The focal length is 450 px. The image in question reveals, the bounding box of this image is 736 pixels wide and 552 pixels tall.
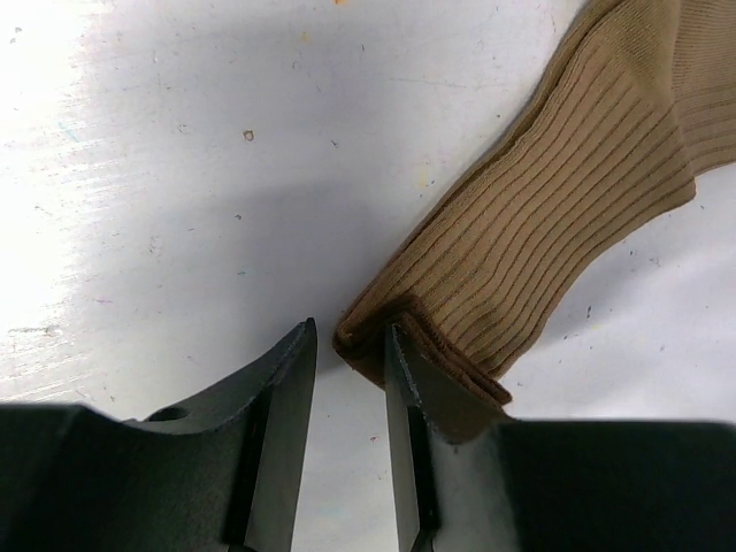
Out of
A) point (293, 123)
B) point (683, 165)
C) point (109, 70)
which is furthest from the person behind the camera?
point (683, 165)

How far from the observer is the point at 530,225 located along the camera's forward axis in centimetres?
16.7

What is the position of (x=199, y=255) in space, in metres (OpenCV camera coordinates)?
(-0.048, -0.007, 0.129)

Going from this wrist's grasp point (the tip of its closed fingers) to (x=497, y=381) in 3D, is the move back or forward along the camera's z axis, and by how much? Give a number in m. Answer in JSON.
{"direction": "forward", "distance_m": 0.037}

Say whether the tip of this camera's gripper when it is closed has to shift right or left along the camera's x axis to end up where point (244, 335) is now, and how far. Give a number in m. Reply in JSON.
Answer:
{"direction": "left", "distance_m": 0.033}

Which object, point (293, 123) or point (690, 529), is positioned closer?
point (690, 529)

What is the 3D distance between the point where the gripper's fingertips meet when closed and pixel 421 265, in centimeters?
3.4

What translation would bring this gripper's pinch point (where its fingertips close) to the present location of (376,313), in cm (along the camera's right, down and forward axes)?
(0.9, -0.6, 0.5)

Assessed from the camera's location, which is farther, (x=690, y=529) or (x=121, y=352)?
(x=121, y=352)

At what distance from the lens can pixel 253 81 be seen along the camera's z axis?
117 mm

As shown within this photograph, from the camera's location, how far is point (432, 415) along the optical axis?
0.245 feet

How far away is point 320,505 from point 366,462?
1.02 inches

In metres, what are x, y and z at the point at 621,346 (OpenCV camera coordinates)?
(0.132, 0.035, 0.231)

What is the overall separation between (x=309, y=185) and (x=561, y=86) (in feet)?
0.307

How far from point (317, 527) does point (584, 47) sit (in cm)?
21.1

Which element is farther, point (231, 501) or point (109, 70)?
point (109, 70)

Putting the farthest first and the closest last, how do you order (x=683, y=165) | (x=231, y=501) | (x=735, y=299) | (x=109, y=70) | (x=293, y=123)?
(x=735, y=299) > (x=683, y=165) > (x=293, y=123) > (x=109, y=70) > (x=231, y=501)

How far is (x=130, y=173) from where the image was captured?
0.373 ft

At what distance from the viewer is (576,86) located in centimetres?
15.5

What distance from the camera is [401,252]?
153 mm

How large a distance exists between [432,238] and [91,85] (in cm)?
10.5

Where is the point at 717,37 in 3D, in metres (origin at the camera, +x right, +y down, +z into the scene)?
(0.133, -0.092, 0.170)

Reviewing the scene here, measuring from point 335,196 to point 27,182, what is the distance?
0.078 meters

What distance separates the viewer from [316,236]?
14.1 centimetres

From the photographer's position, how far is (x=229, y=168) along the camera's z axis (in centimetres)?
12.3

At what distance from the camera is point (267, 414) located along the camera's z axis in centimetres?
7.8

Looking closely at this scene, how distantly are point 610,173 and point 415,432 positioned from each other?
152 mm
